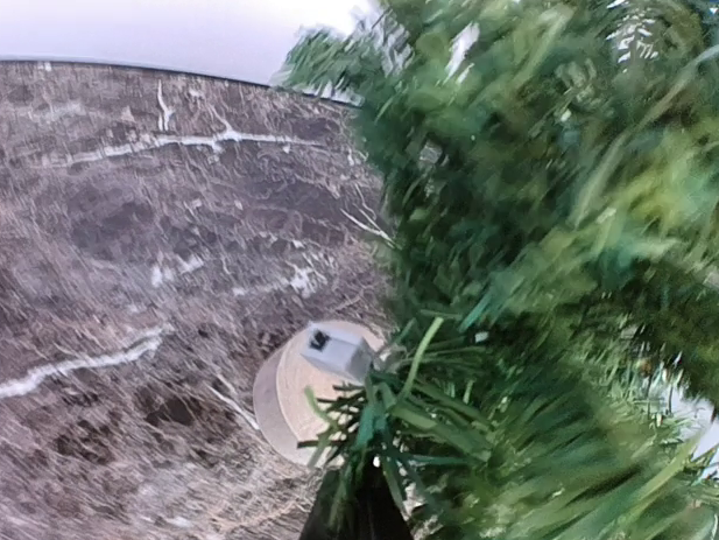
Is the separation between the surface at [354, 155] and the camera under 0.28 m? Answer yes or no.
no
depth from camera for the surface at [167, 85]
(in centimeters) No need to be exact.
Roughly 35 cm.
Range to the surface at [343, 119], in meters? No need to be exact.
Roughly 0.46 m from the viewpoint.
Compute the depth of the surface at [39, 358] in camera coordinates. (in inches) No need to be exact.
I'd estimate 7 in.
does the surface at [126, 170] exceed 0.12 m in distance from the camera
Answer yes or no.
yes
